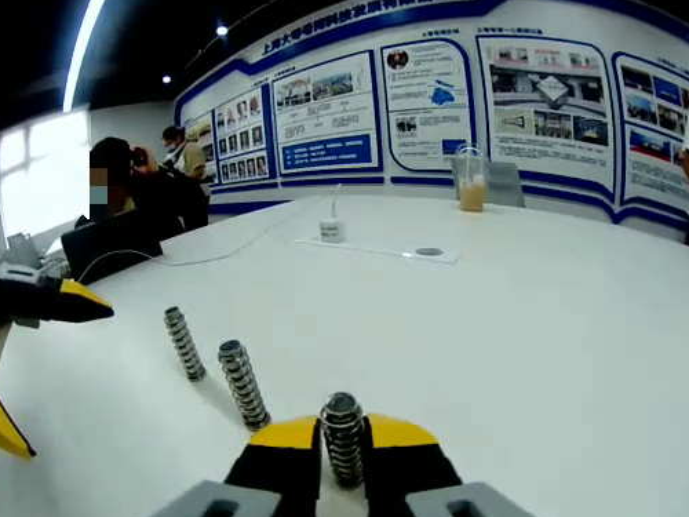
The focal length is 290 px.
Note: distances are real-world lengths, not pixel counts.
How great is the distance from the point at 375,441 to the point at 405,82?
2.35 metres

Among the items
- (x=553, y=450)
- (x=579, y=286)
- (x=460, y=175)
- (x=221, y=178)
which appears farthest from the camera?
(x=221, y=178)

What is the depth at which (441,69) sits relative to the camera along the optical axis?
1.71 m

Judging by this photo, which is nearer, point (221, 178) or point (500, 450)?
point (500, 450)

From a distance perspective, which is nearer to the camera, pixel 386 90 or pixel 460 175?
pixel 460 175

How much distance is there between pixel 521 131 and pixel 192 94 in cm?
423.5

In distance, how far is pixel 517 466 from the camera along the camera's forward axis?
0.324 feet

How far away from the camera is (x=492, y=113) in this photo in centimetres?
163.5

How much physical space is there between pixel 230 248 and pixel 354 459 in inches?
19.62

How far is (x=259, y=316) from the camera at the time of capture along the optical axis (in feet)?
0.90

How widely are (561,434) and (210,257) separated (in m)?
0.54

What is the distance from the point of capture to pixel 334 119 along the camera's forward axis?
2.36 m

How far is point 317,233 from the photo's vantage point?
22.85 inches

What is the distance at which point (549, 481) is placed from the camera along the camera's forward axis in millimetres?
83

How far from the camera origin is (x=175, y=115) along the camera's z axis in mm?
3824

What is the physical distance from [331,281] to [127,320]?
10.32 inches

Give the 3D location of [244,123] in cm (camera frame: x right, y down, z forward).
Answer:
(-115.1, -159.1, 298.0)

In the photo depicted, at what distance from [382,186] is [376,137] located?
0.42m

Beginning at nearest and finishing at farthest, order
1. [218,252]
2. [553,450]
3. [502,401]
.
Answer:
[553,450] < [502,401] < [218,252]

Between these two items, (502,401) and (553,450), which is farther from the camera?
(502,401)

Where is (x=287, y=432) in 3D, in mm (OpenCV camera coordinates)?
(-19, 56, 80)

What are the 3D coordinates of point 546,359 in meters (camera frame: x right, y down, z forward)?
(0.154, 0.073, 0.172)

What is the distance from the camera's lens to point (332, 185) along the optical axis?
2.63 meters
